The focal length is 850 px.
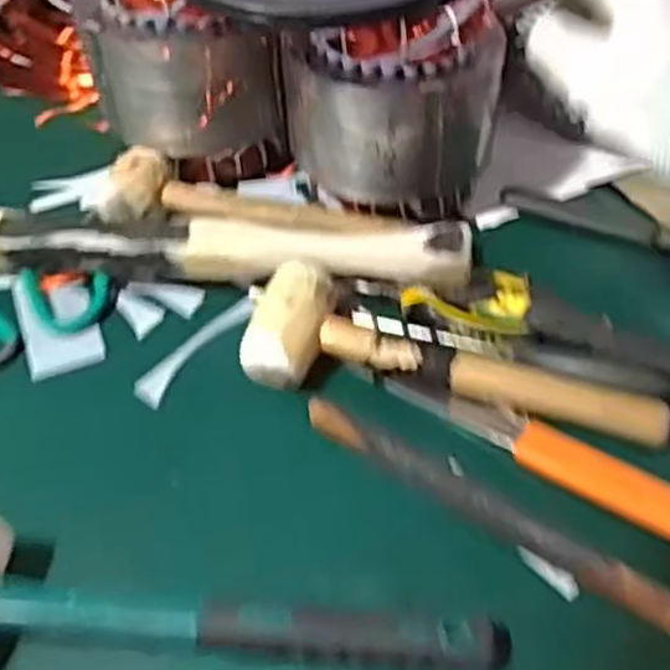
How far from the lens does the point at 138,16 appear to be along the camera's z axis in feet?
1.954

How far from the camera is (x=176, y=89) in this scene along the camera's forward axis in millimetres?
637

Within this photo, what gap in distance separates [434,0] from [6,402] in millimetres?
359

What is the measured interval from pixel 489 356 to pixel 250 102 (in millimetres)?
271

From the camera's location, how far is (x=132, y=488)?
49.1cm

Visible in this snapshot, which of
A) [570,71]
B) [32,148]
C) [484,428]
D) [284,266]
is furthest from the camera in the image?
[32,148]

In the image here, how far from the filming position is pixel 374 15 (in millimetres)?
535

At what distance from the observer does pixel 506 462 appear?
0.478 m

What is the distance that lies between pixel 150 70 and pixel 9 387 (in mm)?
241

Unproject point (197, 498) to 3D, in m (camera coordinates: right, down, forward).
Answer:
(-0.074, 0.091, 0.481)

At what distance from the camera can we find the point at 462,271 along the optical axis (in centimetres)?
52.9

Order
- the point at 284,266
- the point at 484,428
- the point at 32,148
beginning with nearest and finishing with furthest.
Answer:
the point at 484,428
the point at 284,266
the point at 32,148

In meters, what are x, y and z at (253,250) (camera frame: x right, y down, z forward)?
(-0.051, -0.055, 0.563)

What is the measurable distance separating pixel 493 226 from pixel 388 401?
188 mm

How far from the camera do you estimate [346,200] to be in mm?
641

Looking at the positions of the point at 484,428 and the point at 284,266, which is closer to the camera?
the point at 484,428

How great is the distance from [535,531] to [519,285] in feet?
0.610

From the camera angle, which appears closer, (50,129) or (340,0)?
(340,0)

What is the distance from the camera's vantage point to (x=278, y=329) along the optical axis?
51.3 cm

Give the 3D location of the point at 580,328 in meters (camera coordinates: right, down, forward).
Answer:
(0.158, -0.004, 0.531)

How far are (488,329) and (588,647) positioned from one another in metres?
0.209

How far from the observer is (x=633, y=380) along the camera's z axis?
0.488 metres
